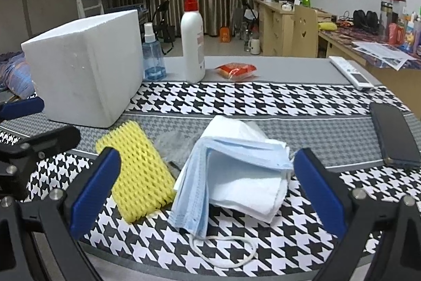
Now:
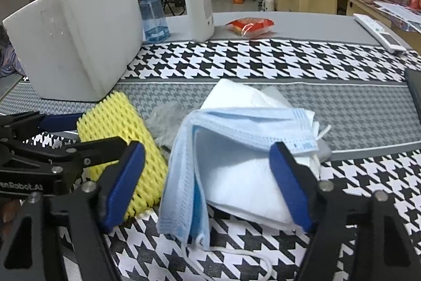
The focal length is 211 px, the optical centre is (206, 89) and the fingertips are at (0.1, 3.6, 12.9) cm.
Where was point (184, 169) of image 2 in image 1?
[197, 178]
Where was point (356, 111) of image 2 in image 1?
[320, 140]
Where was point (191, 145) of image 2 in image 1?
[204, 161]
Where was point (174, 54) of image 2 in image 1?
[170, 92]
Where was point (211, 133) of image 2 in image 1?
[219, 154]
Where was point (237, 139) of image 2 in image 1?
[238, 158]
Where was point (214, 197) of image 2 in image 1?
[218, 199]
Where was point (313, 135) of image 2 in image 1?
[288, 159]
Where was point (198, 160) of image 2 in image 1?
[207, 172]
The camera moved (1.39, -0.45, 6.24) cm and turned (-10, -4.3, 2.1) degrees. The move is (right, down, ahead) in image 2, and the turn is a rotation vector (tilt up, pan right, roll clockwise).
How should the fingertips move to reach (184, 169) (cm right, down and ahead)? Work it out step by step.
Same point in image 1: (197, 178)
Lens distortion: too large to triangulate
Estimated depth ~ 11.2 cm
Right of the camera ~ -1.2 cm
Down from the camera ~ 4.5 cm
Offset = (right, down, depth) - fingertips = (-1.2, 4.5, 11.2) - (0.1, 3.6, 12.9) = (-1.3, 0.9, -1.7) cm
Between the fingers? yes
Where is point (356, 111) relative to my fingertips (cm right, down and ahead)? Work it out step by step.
Same point in image 1: (320, 140)
Lens distortion: too large to triangulate
Estimated depth ~ 18.9 cm
Right of the camera ~ 16.5 cm
Down from the camera ~ 2.5 cm
Offset = (right, down, depth) - fingertips = (16.5, 2.5, 18.9) - (0.1, 3.6, 12.9) = (16.4, -1.1, 6.0) cm
Between the fingers? no
